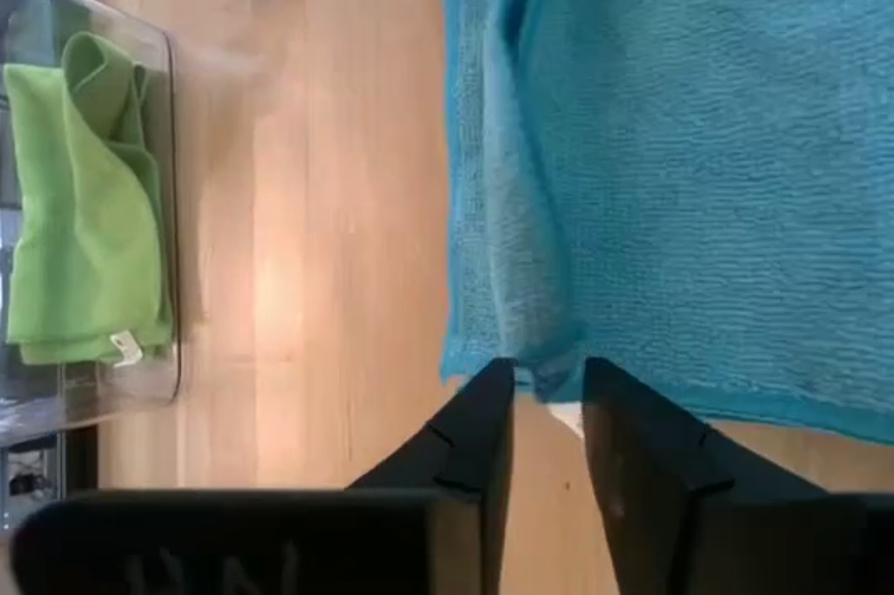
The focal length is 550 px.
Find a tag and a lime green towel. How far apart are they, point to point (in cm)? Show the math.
Tag: pixel (124, 342), depth ≈ 33.3 cm
Lime green towel: pixel (91, 270), depth ≈ 34.9 cm
Gap in the image plane ≈ 5.6 cm
Depth gap = 34.9 − 33.3 = 1.6 cm
Distance = √(gap in the image plane² + depth gap²) = √(5.6² + 1.6²) = 5.8 cm
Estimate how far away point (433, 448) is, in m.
0.070
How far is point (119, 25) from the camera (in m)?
0.313
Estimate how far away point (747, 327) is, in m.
0.118
